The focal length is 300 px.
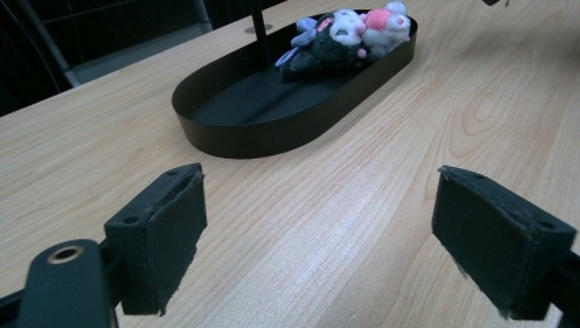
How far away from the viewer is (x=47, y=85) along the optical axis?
4.741ft

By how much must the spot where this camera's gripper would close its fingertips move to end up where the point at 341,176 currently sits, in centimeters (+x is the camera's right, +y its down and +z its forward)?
(2.5, 0.1, 8.9)

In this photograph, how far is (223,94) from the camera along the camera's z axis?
0.317 metres

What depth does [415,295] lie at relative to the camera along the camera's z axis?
136mm

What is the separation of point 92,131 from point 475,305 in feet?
1.140

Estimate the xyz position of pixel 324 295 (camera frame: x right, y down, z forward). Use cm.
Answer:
(1.7, 6.3, 14.3)

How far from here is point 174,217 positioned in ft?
0.252

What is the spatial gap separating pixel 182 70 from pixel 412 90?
11.61 inches

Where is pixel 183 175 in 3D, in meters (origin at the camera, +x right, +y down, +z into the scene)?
(-0.031, 0.003, 0.086)

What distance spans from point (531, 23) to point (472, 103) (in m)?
0.214

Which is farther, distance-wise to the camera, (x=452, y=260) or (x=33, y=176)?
(x=33, y=176)

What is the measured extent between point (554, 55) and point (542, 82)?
63 millimetres

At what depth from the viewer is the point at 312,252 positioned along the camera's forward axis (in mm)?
161

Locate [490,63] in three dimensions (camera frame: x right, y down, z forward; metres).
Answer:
(0.201, -0.101, 0.295)

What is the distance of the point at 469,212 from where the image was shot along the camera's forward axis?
0.075 metres

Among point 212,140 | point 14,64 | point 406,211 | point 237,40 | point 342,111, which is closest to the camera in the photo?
point 406,211

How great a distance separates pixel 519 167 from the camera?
18.6 centimetres

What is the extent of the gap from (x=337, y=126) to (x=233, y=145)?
87 millimetres

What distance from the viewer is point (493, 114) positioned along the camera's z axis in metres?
0.231

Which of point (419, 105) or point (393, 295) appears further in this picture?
point (419, 105)

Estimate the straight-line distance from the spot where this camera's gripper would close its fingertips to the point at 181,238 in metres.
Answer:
0.052

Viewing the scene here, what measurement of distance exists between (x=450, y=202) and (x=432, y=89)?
224mm

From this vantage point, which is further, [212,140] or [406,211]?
[212,140]

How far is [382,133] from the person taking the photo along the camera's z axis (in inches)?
9.15

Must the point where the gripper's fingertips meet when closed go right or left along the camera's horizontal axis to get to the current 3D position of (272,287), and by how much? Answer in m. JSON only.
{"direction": "left", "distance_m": 0.018}

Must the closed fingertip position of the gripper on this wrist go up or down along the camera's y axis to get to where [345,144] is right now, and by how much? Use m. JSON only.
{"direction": "up", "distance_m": 0.023}

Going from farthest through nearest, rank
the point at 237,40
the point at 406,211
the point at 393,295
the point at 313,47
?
the point at 237,40
the point at 313,47
the point at 406,211
the point at 393,295
